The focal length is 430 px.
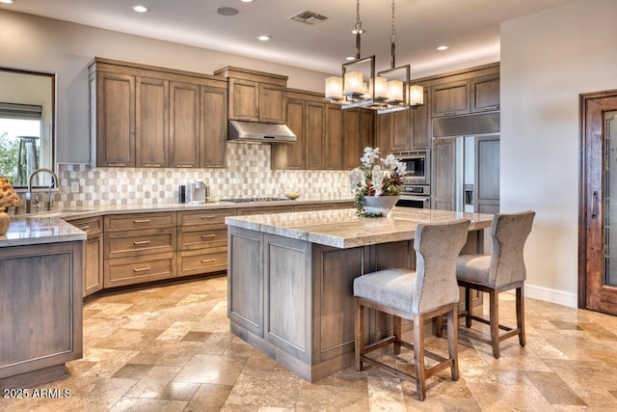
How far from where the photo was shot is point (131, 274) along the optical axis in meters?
4.65

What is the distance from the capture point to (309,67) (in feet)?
22.2

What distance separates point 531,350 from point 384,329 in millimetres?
1102

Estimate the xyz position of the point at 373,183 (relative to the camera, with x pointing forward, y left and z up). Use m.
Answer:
(3.30, -0.51, 0.17)

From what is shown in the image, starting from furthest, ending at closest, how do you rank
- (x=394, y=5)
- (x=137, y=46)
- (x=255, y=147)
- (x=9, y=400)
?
(x=255, y=147) > (x=137, y=46) > (x=394, y=5) > (x=9, y=400)

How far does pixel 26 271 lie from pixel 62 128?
9.03 feet

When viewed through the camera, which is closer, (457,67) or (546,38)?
(546,38)

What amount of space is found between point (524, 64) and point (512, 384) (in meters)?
3.33

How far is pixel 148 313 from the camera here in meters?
3.94

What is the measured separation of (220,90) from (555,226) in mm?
4172

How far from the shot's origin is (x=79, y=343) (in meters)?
2.66

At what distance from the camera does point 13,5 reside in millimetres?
4207

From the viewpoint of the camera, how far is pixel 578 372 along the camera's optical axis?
108 inches

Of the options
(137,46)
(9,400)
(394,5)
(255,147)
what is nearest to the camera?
(9,400)

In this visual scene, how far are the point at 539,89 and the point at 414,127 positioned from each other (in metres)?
2.25

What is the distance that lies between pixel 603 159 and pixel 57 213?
5189 mm

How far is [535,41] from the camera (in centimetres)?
436

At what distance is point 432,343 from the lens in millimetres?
3229

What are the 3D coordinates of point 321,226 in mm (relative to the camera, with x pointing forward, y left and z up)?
(2795, -86, -133)

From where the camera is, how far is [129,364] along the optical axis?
9.34ft

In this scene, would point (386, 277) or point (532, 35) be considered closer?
point (386, 277)

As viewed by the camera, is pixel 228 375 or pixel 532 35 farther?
pixel 532 35

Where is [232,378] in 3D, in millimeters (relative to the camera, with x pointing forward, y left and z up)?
(2648, 471, -1075)
